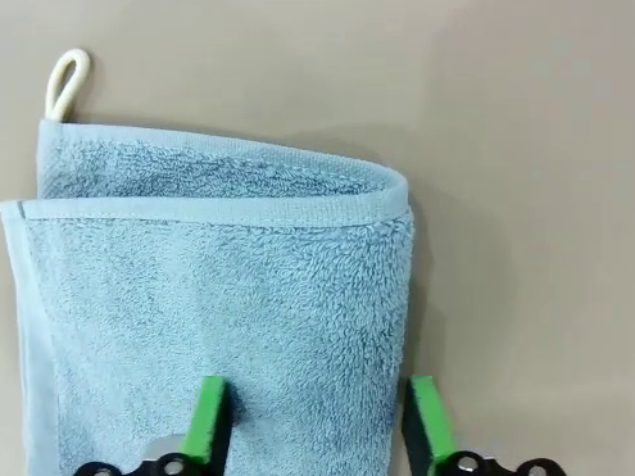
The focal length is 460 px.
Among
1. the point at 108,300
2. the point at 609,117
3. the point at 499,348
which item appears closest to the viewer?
the point at 609,117

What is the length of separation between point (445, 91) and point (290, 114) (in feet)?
0.16

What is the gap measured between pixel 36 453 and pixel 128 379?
85mm

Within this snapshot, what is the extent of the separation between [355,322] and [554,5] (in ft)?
0.37

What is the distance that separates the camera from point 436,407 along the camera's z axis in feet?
0.41

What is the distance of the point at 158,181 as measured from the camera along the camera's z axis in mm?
161

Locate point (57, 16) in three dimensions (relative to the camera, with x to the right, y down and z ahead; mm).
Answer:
(-112, -99, 164)

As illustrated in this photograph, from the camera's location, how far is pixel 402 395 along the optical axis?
0.15 metres

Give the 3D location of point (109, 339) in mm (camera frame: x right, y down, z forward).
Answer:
(-82, 39, 167)

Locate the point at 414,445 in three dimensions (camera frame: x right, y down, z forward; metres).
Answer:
(0.029, 0.061, 0.125)

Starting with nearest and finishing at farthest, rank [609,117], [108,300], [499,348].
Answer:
[609,117], [499,348], [108,300]

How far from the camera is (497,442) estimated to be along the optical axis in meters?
0.15

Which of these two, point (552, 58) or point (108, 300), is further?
point (108, 300)

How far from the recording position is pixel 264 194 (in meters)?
0.15

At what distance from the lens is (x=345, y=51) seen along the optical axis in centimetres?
13.7

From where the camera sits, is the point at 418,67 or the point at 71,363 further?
the point at 71,363

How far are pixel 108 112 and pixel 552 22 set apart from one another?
160mm

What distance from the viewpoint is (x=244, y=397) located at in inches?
5.85

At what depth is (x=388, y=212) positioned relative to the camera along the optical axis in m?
0.12

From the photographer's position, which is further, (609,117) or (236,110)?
(236,110)

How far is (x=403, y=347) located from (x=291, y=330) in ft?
0.14

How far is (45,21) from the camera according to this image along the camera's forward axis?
16.6cm

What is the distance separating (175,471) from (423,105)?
121 mm
